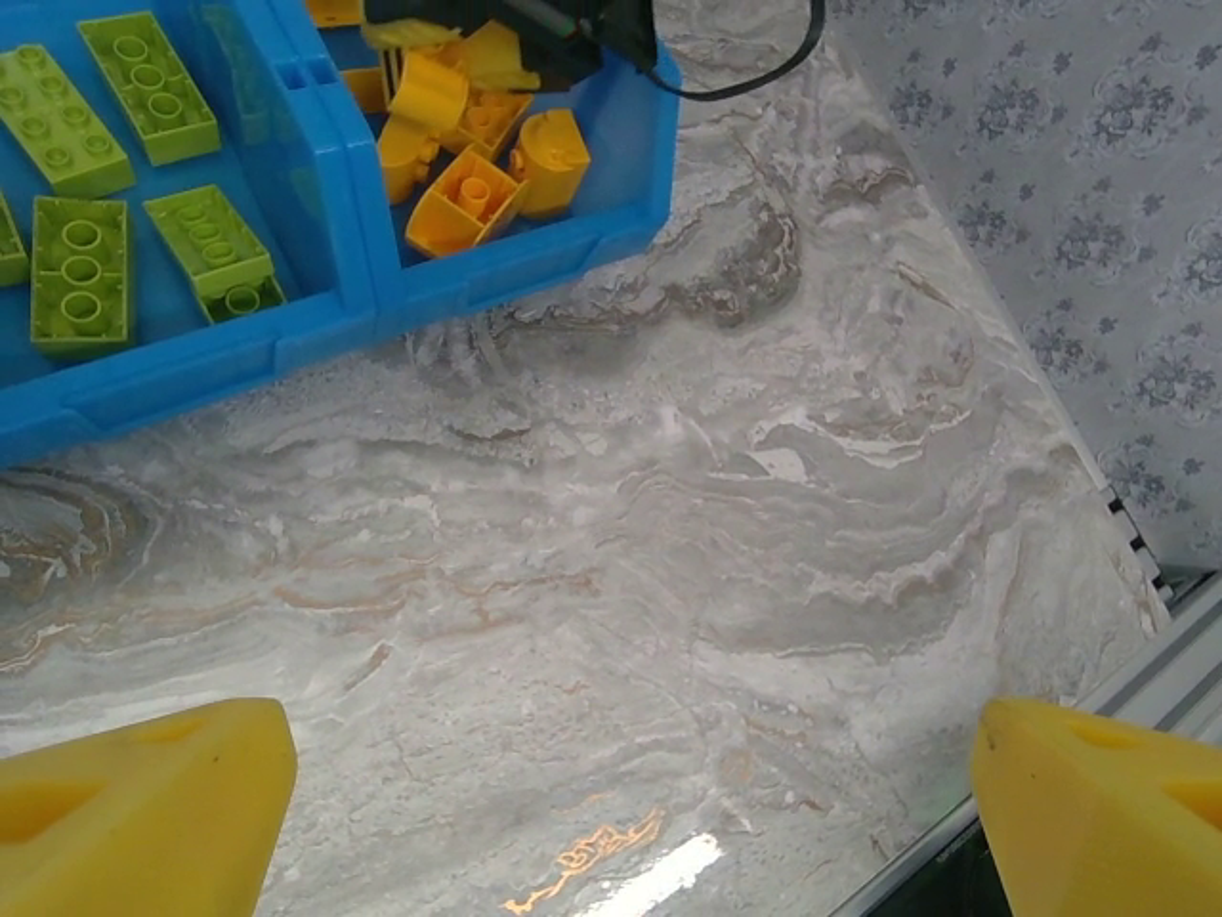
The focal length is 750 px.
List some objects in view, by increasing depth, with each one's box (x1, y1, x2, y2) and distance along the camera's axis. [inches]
1. blue plastic bin: [0, 0, 678, 466]; 10.6 in
2. green toy brick: [0, 195, 31, 287]; 11.4 in
3. green toy brick: [31, 197, 134, 359]; 11.7 in
4. green toy brick: [143, 185, 275, 302]; 12.2 in
5. green toy brick: [0, 46, 136, 199]; 12.3 in
6. green toy brick: [199, 277, 284, 323]; 12.4 in
7. green toy brick: [78, 13, 221, 166]; 12.9 in
8. yellow toy brick: [407, 149, 527, 258]; 13.7 in
9. yellow toy brick: [378, 117, 439, 204]; 13.8 in
10. yellow toy brick: [510, 109, 592, 218]; 14.4 in

